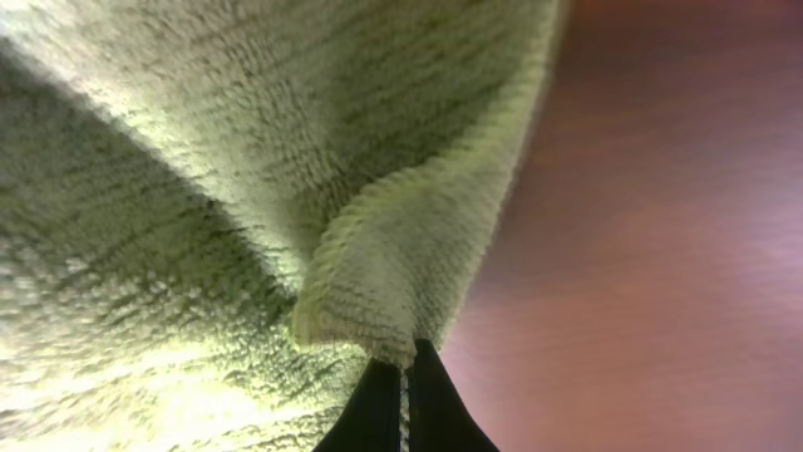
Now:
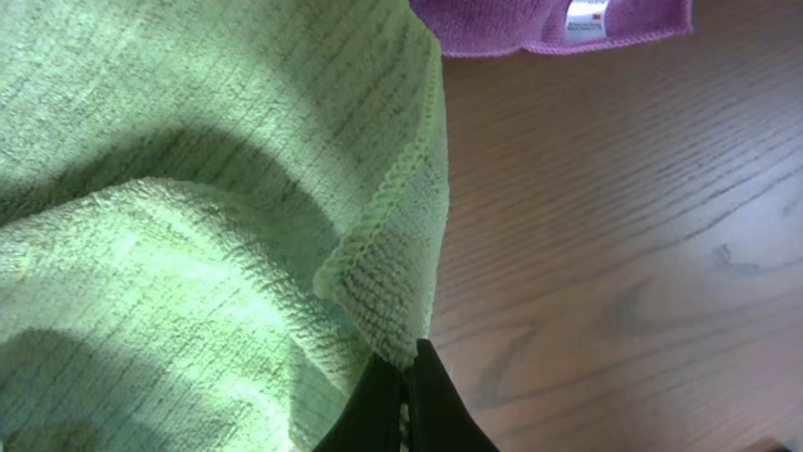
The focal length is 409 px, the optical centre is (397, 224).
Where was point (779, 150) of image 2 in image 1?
out of view
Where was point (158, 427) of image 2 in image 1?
out of view
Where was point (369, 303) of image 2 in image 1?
moved
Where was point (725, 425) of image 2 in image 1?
out of view
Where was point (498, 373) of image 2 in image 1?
out of view
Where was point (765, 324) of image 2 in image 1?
out of view
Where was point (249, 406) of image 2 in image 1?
out of view
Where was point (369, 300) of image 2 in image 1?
moved
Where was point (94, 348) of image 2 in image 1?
out of view
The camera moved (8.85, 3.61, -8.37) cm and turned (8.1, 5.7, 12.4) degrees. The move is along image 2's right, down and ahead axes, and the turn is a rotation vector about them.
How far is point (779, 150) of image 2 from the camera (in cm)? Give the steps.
Same point in image 1: out of view, so can't triangulate
Depth ≈ 23.9 cm
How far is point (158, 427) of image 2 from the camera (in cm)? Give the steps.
Same point in image 1: out of view, so can't triangulate
Depth ≈ 18.5 cm
